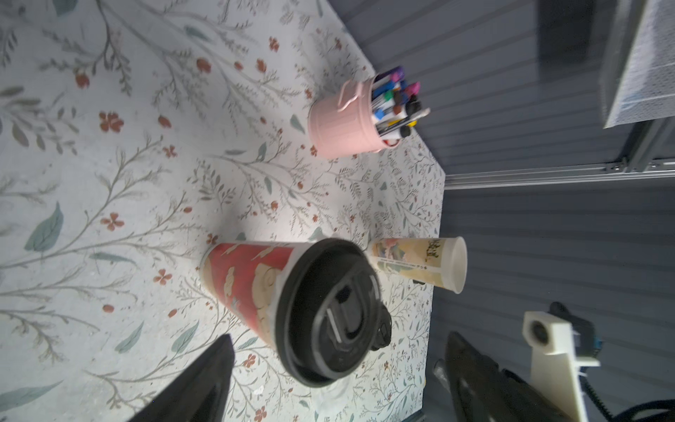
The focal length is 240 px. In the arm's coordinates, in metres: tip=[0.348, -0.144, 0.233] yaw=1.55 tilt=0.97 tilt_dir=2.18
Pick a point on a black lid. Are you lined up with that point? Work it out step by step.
Black lid: pixel (327, 327)
Going straight down, the gripper lands at: (170, 272)
Error right in the image ≈ 0.027 m
Error up in the image ≈ -0.009 m
Image right, in the arm's axes = (cos(yaw), sin(yaw)) = (cos(1.55), sin(1.55)) = (0.021, 1.000)
Image up, in the arm's axes = (-sin(yaw), cos(yaw)) = (-1.000, 0.021)
Move = error right × image right + error up × image up = 0.027 × (0.021, 1.000) + (-0.009) × (-1.000, 0.021) = (0.010, 0.027) m
New position = tip + move = (0.348, -0.144) + (0.010, 0.027) = (0.358, -0.117) m
Length of the move = √(0.010² + 0.027²) = 0.029 m
Lined up (within 0.02 m)? 0.029 ≥ 0.02, so no
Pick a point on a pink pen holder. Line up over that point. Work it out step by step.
Pink pen holder: pixel (343, 132)
Going straight down, the gripper lands at: (170, 272)
Error right in the image ≈ 0.182 m
Error up in the image ≈ 0.163 m
Image right, in the arm's axes = (cos(yaw), sin(yaw)) = (cos(1.55), sin(1.55)) = (0.021, 1.000)
Image up, in the arm's axes = (-sin(yaw), cos(yaw)) = (-1.000, 0.021)
Move = error right × image right + error up × image up = 0.182 × (0.021, 1.000) + 0.163 × (-1.000, 0.021) = (-0.159, 0.185) m
New position = tip + move = (0.348, -0.144) + (-0.159, 0.185) = (0.189, 0.041) m
Length of the move = √((-0.159)² + 0.185²) = 0.244 m
Lined up before the move (within 0.02 m)? 0.244 ≥ 0.02, so no
